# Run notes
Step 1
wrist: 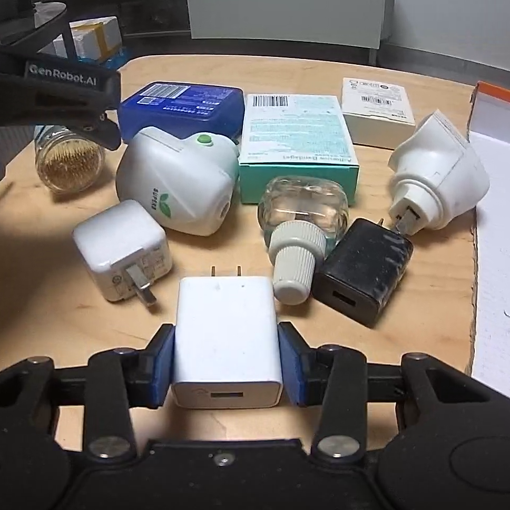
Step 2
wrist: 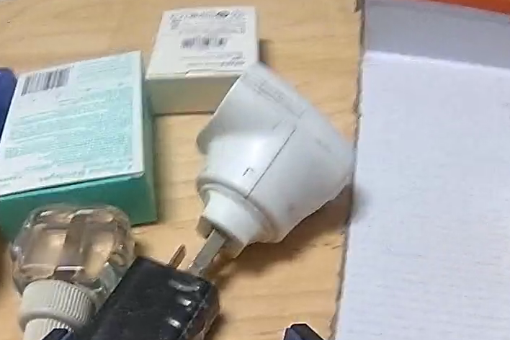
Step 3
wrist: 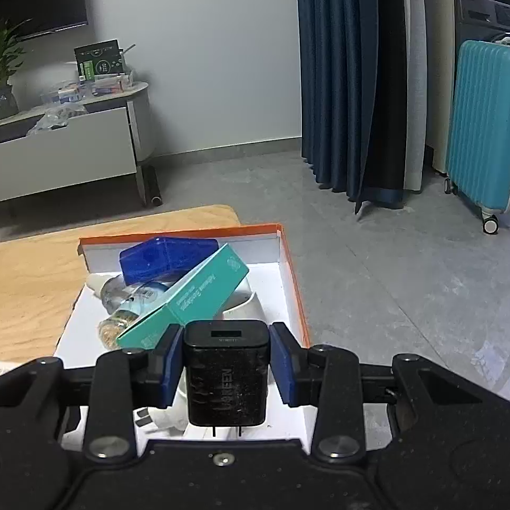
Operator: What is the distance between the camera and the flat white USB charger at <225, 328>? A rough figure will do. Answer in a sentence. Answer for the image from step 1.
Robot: The image puts the flat white USB charger at <225, 328> at a depth of 0.14m.
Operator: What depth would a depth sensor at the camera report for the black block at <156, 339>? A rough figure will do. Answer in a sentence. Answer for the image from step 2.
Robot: From the look of it, the black block at <156, 339> is 0.18m from the camera.
